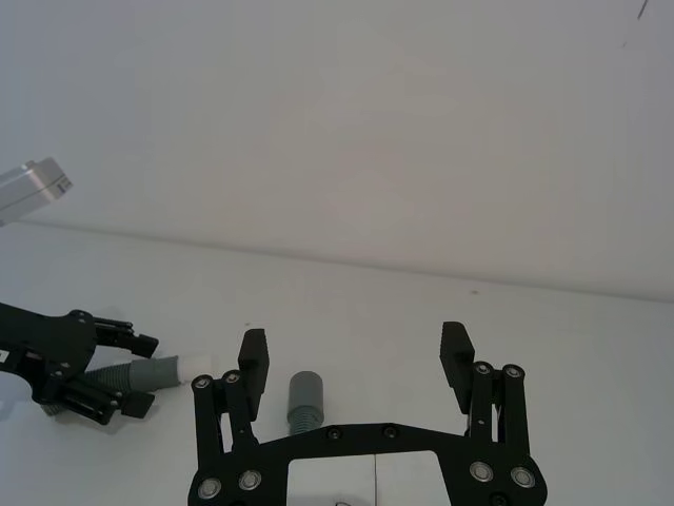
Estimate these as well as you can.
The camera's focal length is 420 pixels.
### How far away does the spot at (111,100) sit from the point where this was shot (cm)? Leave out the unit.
50.7

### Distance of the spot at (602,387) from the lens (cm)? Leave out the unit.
38.5

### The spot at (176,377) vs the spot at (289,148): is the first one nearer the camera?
yes

